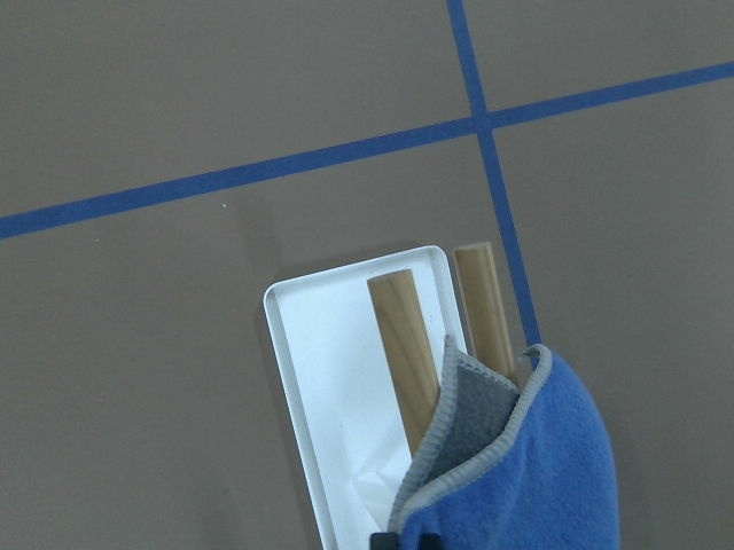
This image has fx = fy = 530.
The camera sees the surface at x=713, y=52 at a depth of 366 mm.
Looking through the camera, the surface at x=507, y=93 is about 326 mm away.
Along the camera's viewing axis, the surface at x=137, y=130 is 273 mm out.
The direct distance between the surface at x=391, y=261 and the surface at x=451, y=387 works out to 139 mm.
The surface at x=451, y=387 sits 181 mm from the camera.
